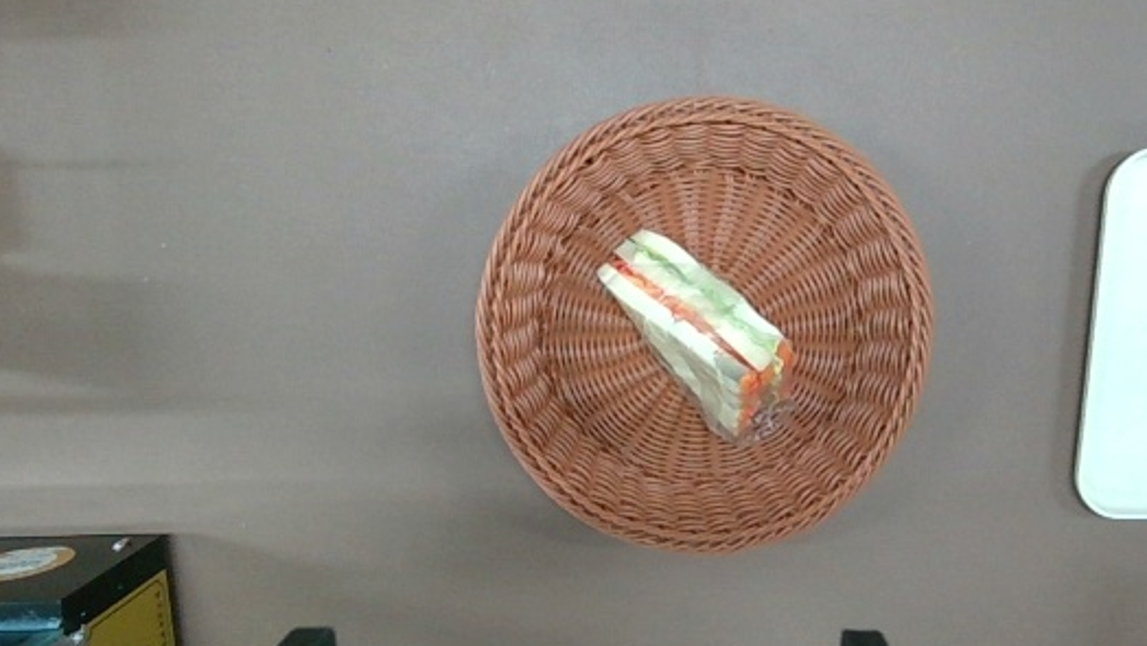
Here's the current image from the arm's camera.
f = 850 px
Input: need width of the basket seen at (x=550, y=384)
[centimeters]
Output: ~29.3 cm
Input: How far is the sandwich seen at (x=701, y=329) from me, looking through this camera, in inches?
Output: ~19.7 in
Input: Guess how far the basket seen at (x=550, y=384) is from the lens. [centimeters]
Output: ~58.7 cm
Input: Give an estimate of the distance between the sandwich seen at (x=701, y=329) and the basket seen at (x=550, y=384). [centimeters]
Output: ~13.6 cm
